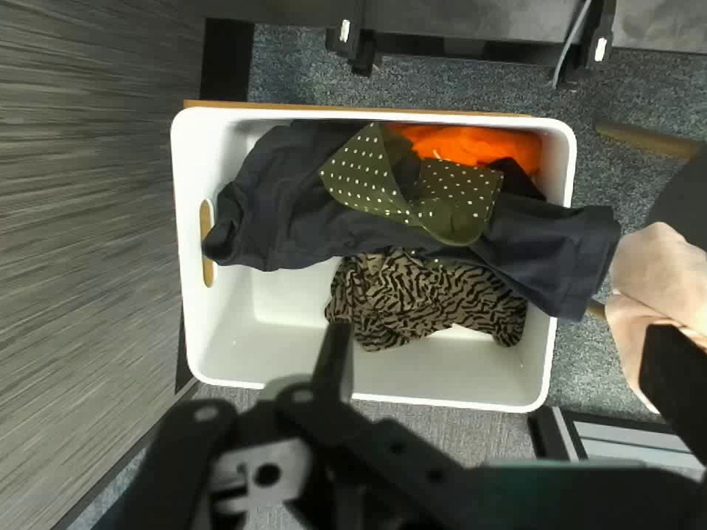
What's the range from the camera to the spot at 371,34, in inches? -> 22.4 inches
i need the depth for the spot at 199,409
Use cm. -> 10.9 centimeters
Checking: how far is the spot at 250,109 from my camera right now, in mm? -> 548 millimeters
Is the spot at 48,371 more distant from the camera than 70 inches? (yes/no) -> no
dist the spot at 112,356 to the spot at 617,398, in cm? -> 116.8 centimeters
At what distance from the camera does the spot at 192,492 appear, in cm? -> 8.8 centimeters
